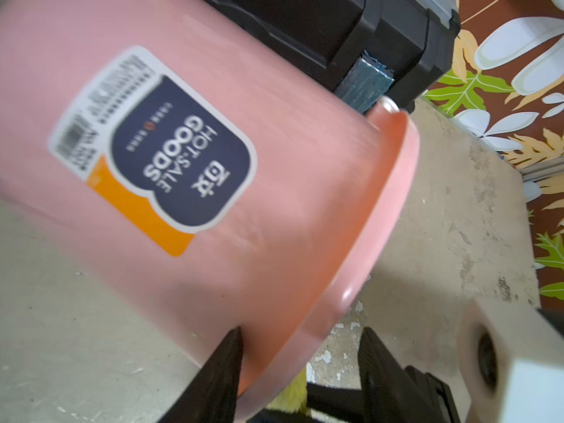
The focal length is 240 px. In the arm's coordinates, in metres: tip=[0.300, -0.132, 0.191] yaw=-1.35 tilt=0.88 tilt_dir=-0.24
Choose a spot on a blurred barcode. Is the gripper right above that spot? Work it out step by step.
Blurred barcode: pixel (74, 142)
Spot straight below the gripper: (221, 307)
Error right in the image ≈ -0.089 m
Error up in the image ≈ 0.069 m
Image right, in the arm's axes = (cos(yaw), sin(yaw)) = (cos(-1.35), sin(-1.35)) = (0.219, -0.976)
Image up, in the arm's axes = (-sin(yaw), cos(yaw)) = (0.976, 0.219)
Move = error right × image right + error up × image up = -0.089 × (0.219, -0.976) + 0.069 × (0.976, 0.219) = (0.048, 0.102) m
Goal = tip + move = (0.300, -0.132) + (0.048, 0.102) = (0.348, -0.030) m
Distance to move = √(0.048² + 0.102²) = 0.113 m
Lined up (within 0.02 m)? 0.113 ≥ 0.02, so no
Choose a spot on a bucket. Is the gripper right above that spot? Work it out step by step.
Bucket: pixel (297, 219)
Spot straight below the gripper: (221, 307)
Error right in the image ≈ -0.011 m (as if seen from straight overhead; perspective puts the point's pixel right of the landing spot)
Error up in the image ≈ 0.042 m
Image right, in the arm's axes = (cos(yaw), sin(yaw)) = (cos(-1.35), sin(-1.35)) = (0.219, -0.976)
Image up, in the arm's axes = (-sin(yaw), cos(yaw)) = (0.976, 0.219)
Move = error right × image right + error up × image up = -0.011 × (0.219, -0.976) + 0.042 × (0.976, 0.219) = (0.039, 0.020) m
Goal = tip + move = (0.300, -0.132) + (0.039, 0.020) = (0.339, -0.112) m
Distance to move = √(0.039² + 0.020²) = 0.044 m
Lined up (within 0.02 m)? 0.044 ≥ 0.02, so no
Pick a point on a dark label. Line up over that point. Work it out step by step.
Dark label: pixel (183, 161)
Spot straight below the gripper: (221, 307)
Error right in the image ≈ -0.051 m
Error up in the image ≈ 0.063 m
Image right, in the arm's axes = (cos(yaw), sin(yaw)) = (cos(-1.35), sin(-1.35)) = (0.219, -0.976)
Image up, in the arm's axes = (-sin(yaw), cos(yaw)) = (0.976, 0.219)
Move = error right × image right + error up × image up = -0.051 × (0.219, -0.976) + 0.063 × (0.976, 0.219) = (0.050, 0.064) m
Goal = tip + move = (0.300, -0.132) + (0.050, 0.064) = (0.350, -0.068) m
Distance to move = √(0.050² + 0.064²) = 0.081 m
Lined up already (within 0.02 m)? 0.081 ≥ 0.02, so no
